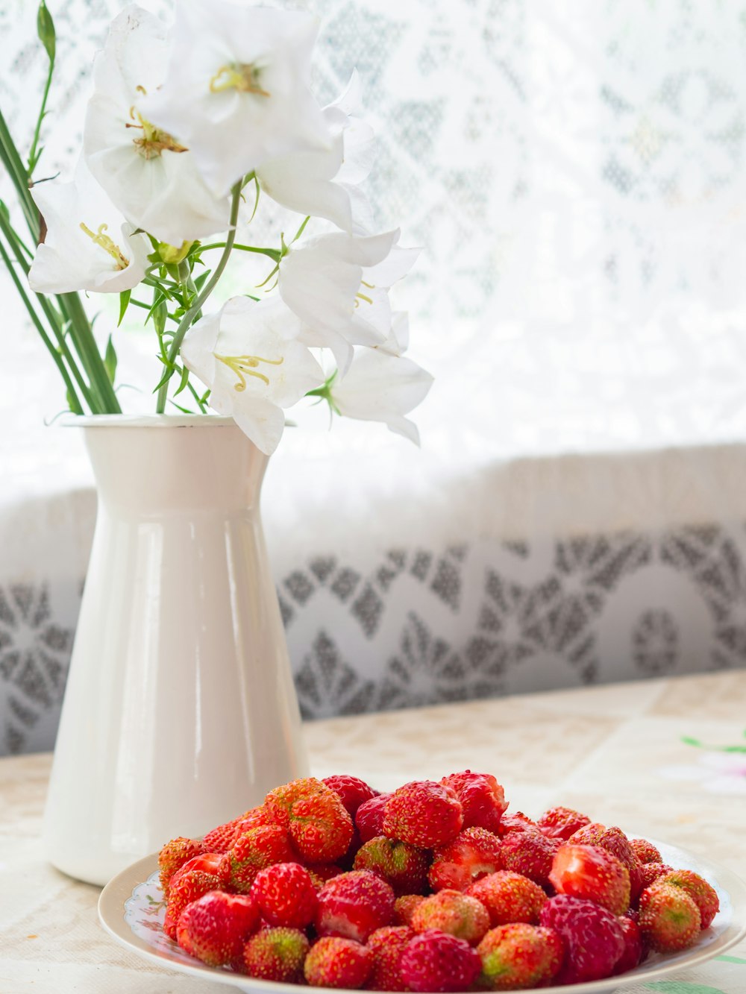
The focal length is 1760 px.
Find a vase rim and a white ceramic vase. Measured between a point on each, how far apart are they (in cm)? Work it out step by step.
Vase rim: pixel (148, 420), depth ≈ 72.7 cm
White ceramic vase: pixel (171, 650), depth ≈ 74.8 cm
Gap across the image ≈ 9.7 cm
Depth gap = 74.8 - 72.7 = 2.1 cm
Distance = sqrt(gap across the image^2 + depth gap^2) = sqrt(9.7^2 + 2.1^2) = 9.9 cm
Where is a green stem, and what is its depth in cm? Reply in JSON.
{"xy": [201, 296], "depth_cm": 66.3}
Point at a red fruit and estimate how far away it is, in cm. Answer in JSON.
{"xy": [584, 937], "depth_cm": 59.1}
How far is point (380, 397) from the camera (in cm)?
75.5
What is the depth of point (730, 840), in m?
0.840
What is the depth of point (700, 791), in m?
0.924
